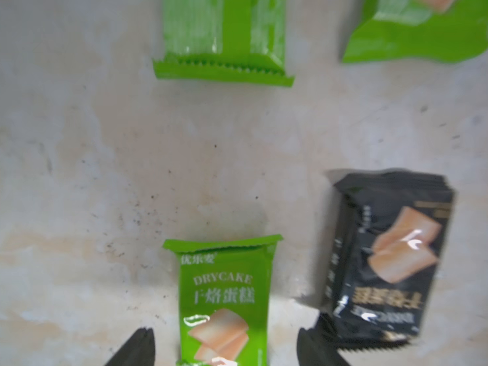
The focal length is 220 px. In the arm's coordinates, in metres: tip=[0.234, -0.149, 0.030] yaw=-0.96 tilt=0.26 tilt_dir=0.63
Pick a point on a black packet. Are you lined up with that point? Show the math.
Black packet: pixel (395, 206)
Spot straight below the gripper: (215, 313)
Gap right in the picture ≈ 0.076 m
Gap up in the picture ≈ 0.048 m
Picture right, in the arm's axes = (cos(yaw), sin(yaw)) = (cos(-0.96), sin(-0.96)) = (0.574, -0.819)
Picture up, in the arm's axes = (-sin(yaw), cos(yaw)) = (0.819, 0.574)
Move = gap right · picture right + gap up · picture up = 0.076 · (0.574, -0.819) + 0.048 · (0.819, 0.574) = (0.083, -0.035) m
Goal = tip + move = (0.234, -0.149) + (0.083, -0.035) = (0.317, -0.184) m
Length of the move = √(0.083² + (-0.035)²) = 0.090 m
Lined up (within 0.02 m)? 0.090 ≥ 0.02, so no
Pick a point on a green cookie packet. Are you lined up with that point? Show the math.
Green cookie packet: pixel (439, 30)
Spot straight below the gripper: (215, 313)
Gap right in the picture ≈ 0.083 m
Gap up in the picture ≈ 0.109 m
Picture right, in the arm's axes = (cos(yaw), sin(yaw)) = (cos(-0.96), sin(-0.96)) = (0.574, -0.819)
Picture up, in the arm's axes = (-sin(yaw), cos(yaw)) = (0.819, 0.574)
Move = gap right · picture right + gap up · picture up = 0.083 · (0.574, -0.819) + 0.109 · (0.819, 0.574) = (0.137, -0.005) m
Goal = tip + move = (0.234, -0.149) + (0.137, -0.005) = (0.371, -0.154) m
Length of the move = √(0.137² + (-0.005)²) = 0.137 m
Lined up (within 0.02 m)? 0.137 ≥ 0.02, so no
